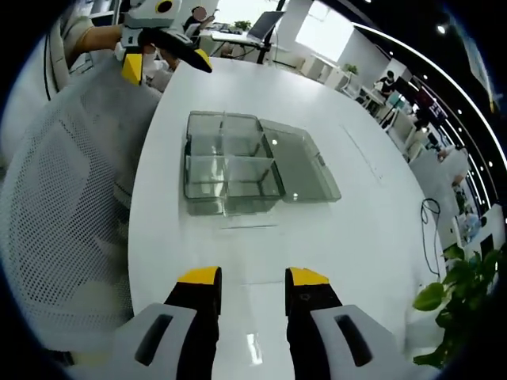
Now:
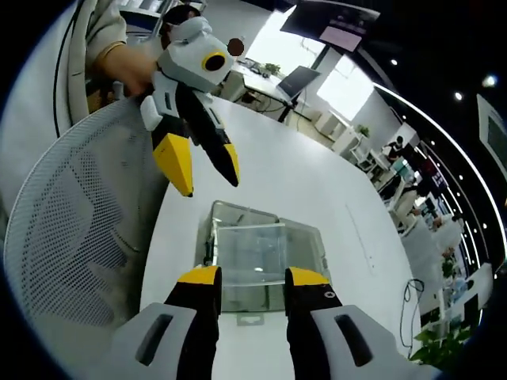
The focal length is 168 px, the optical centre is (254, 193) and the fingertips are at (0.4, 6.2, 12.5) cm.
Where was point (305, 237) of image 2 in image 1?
[294, 138]
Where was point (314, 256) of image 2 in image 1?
[308, 154]
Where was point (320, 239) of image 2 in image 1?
[311, 141]
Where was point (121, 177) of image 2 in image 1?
[111, 130]
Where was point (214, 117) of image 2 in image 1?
[181, 38]
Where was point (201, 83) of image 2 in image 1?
[161, 22]
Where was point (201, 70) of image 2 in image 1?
[156, 13]
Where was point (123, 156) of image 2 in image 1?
[111, 110]
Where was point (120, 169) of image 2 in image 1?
[108, 122]
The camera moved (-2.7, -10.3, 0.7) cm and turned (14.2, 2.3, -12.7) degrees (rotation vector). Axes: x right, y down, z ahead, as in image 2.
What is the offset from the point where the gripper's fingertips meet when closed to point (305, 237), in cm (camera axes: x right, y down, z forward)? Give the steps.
Match in image 1: (294, 138)
Lens distortion: too large to triangulate
Depth by eye ≈ 32.3 cm
Right of the camera ≈ 10.5 cm
Down from the camera ≈ 8.9 cm
Offset = (right, down, depth) - fingertips = (10.5, 8.9, 32.3) - (0.4, 6.2, 12.5) = (10.1, 2.7, 19.8) cm
Between the fingers? no
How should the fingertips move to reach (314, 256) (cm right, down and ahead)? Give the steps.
Match in image 1: (308, 154)
Lens distortion: too large to triangulate
Depth by eye ≈ 30.2 cm
Right of the camera ≈ 12.1 cm
Down from the camera ≈ 12.5 cm
Offset = (right, down, depth) - fingertips = (12.1, 12.5, 30.2) - (0.4, 6.2, 12.5) = (11.7, 6.3, 17.7) cm
Between the fingers? no
